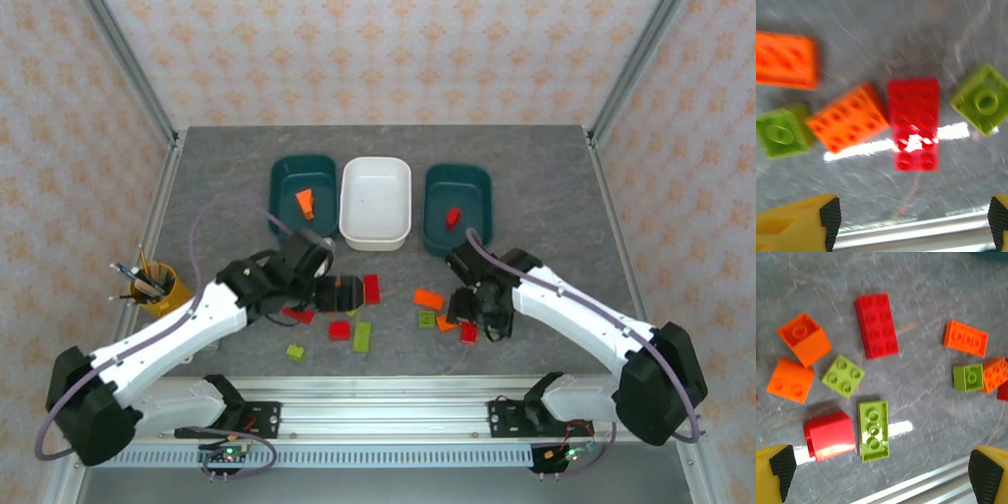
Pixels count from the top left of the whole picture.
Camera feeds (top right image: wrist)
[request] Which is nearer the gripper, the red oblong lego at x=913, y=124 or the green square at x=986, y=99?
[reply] The red oblong lego.
